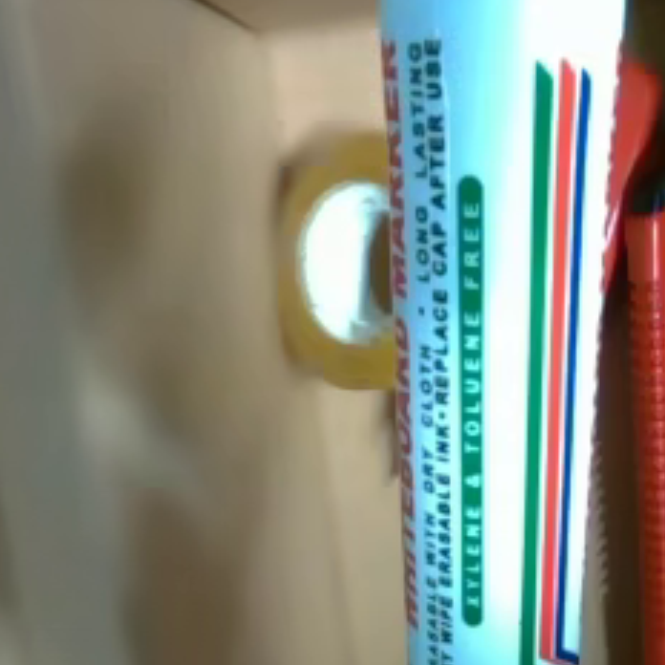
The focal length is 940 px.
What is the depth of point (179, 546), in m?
0.175
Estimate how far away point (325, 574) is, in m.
0.242
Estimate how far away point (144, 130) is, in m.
0.167
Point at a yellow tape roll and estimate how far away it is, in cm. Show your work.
Position in the image: (336, 199)
Edges: (330, 145), (338, 386)
Apparent size = sqrt((338 - 330)^2 + (386 - 145)^2) = 241 px
Actual size: about 5.8 cm
Depth = focal length * actual size / apparent size = 940 * 5.8 / 241 = 22.6 cm
